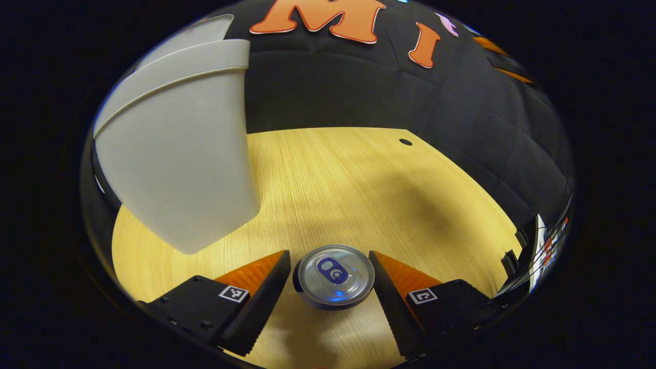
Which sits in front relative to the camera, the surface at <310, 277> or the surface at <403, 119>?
surface at <310, 277>

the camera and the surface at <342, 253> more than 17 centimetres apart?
no

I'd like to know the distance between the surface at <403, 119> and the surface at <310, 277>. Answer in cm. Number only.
74.2

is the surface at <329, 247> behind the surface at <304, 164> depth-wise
no

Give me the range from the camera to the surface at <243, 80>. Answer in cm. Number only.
12.2

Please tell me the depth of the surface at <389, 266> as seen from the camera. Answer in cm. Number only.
11.1

